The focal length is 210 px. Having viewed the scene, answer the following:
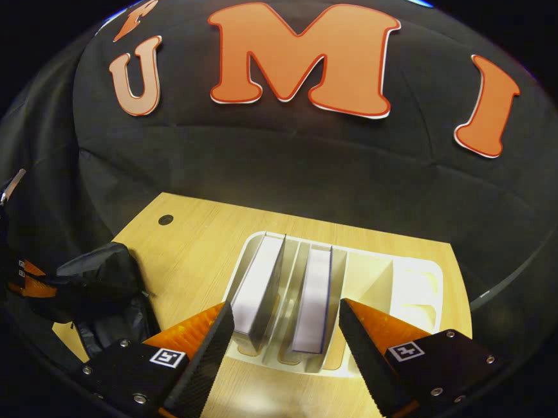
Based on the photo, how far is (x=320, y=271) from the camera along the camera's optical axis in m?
0.220

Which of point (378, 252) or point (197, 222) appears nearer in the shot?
point (378, 252)

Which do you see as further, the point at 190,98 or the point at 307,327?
the point at 190,98

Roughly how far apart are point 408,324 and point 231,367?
1.158 feet

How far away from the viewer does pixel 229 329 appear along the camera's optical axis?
0.121 m

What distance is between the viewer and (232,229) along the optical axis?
0.593 m

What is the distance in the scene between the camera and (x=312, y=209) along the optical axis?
59.3 cm

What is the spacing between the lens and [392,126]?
0.320 m

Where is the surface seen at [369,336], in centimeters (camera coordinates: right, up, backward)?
(4.9, -7.7, -8.4)

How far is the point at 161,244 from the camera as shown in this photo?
21.06 inches

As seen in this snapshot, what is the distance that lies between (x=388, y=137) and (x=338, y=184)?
0.185 m

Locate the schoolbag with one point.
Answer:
[103, 286]

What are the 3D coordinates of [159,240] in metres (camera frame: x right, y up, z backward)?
(-0.364, -0.102, -0.547)

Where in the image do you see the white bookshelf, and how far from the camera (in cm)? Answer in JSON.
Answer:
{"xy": [412, 286], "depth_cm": 24.5}

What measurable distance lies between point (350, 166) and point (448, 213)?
0.329m

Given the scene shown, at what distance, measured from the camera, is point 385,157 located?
38.2cm

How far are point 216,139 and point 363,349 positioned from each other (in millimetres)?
529

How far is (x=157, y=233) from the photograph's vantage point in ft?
1.882

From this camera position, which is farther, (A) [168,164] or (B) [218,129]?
(A) [168,164]
